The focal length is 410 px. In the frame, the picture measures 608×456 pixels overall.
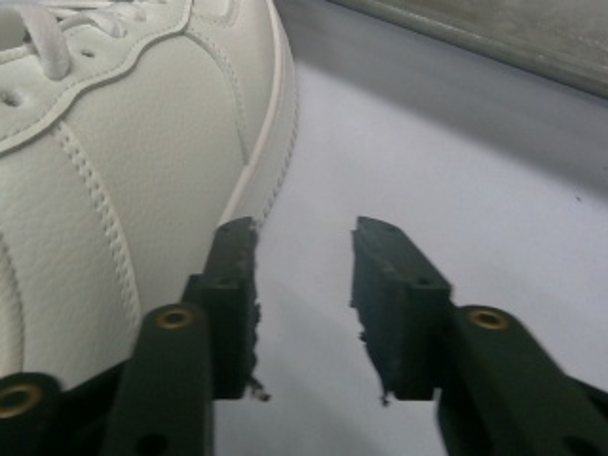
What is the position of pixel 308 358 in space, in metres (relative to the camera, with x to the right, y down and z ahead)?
(0.001, 0.046, 0.147)

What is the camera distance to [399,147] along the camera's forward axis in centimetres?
18.2

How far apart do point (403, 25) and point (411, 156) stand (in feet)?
0.27

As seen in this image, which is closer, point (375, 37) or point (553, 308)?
point (553, 308)

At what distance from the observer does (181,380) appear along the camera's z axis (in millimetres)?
55

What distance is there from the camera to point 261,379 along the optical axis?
0.15 m

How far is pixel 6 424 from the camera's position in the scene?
48 mm

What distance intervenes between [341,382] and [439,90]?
0.14 meters

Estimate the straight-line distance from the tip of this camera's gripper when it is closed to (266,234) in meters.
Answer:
0.06

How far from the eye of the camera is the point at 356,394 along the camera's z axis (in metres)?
0.14

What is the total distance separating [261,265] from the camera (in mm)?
165

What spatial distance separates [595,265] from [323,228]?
3.74 inches

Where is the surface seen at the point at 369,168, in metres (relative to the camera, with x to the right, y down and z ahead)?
(0.028, -0.026, 0.179)

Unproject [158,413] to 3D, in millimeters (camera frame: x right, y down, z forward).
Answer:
(-18, 23, 49)

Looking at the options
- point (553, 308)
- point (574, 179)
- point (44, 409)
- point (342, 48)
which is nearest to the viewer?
point (44, 409)

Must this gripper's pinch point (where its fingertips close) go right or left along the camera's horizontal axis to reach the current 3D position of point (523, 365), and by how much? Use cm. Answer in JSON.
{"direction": "right", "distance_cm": 3.1}

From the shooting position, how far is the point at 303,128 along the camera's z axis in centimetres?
19.4

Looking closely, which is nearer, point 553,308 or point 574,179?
point 553,308

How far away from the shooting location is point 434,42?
0.681 ft

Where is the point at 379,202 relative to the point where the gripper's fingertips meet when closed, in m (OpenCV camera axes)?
(0.031, -0.017, 0.059)

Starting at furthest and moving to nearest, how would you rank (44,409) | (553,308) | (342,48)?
1. (342,48)
2. (553,308)
3. (44,409)

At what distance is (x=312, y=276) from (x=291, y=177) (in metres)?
0.05

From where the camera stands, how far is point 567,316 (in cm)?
14.4

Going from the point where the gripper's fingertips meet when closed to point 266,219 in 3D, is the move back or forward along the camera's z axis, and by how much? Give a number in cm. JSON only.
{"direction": "forward", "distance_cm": 6.1}

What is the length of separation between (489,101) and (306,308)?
0.12 m

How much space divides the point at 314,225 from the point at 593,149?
11.3 cm

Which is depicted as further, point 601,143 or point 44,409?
point 601,143
